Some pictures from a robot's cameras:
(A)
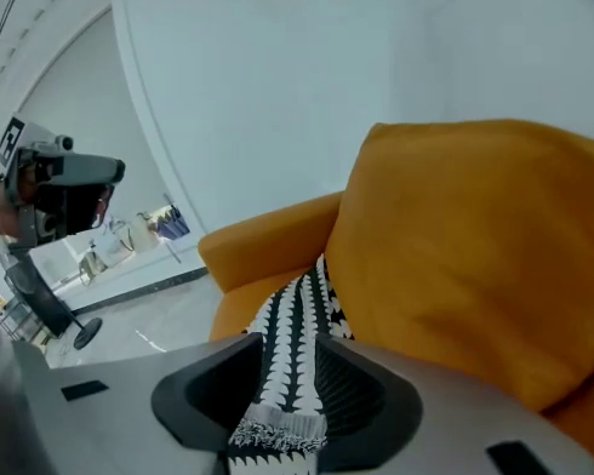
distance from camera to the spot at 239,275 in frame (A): 562 millimeters
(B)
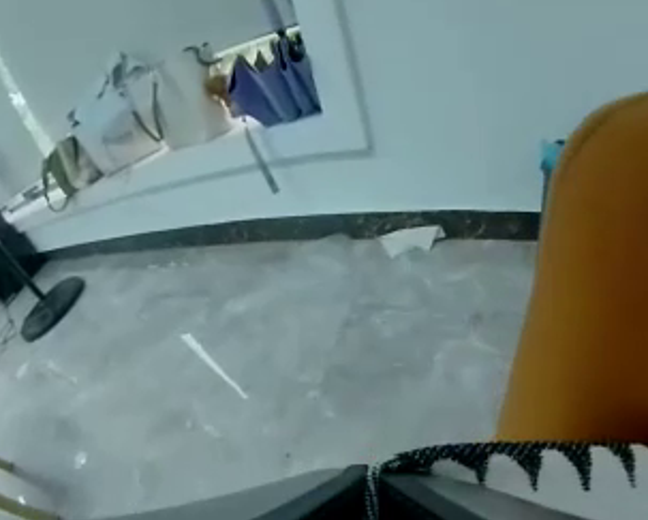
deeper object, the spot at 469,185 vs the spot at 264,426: The spot at 469,185
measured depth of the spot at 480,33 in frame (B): 593 millimeters
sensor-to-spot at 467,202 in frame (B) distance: 852 millimeters
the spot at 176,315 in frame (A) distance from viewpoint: 1073 millimeters
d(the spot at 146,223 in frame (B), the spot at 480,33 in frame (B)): 1456 millimeters
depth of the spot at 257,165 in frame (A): 1151 millimeters
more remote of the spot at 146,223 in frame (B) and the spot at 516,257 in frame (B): The spot at 146,223 in frame (B)
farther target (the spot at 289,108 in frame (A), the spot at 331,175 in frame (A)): The spot at 331,175 in frame (A)
